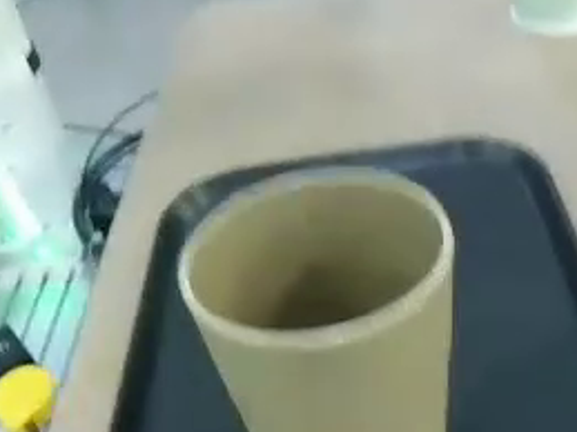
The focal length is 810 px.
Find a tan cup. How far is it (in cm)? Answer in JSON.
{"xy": [317, 275], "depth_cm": 30.0}
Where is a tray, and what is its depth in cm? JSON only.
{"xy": [549, 426], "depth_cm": 37.0}
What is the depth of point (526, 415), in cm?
37.8
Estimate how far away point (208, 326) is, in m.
0.235
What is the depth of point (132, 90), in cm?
268.9
